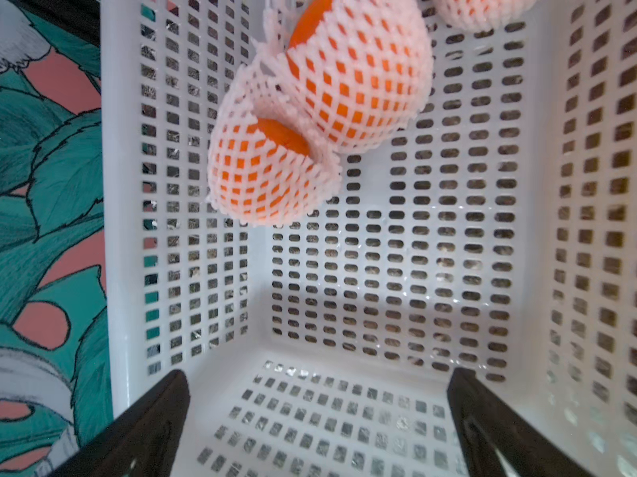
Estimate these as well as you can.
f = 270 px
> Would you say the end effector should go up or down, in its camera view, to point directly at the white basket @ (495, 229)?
Up.
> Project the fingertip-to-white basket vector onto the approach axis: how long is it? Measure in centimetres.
8.6 centimetres.
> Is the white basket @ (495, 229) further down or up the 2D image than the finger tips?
Up.
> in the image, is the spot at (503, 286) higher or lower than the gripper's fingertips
Higher.
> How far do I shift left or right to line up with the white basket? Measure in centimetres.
Right 11.2 centimetres.
